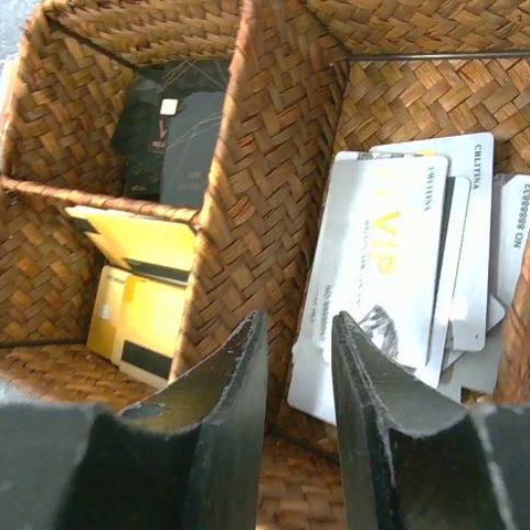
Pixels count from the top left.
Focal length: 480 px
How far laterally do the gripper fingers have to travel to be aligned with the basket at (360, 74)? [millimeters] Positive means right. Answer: +28
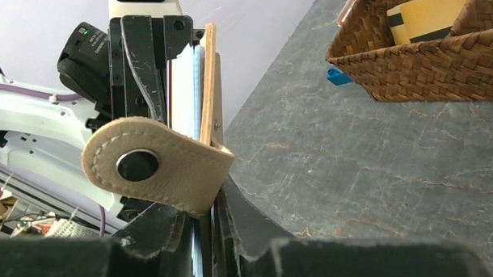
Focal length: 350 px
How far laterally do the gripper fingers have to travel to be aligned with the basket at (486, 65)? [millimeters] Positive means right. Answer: +188
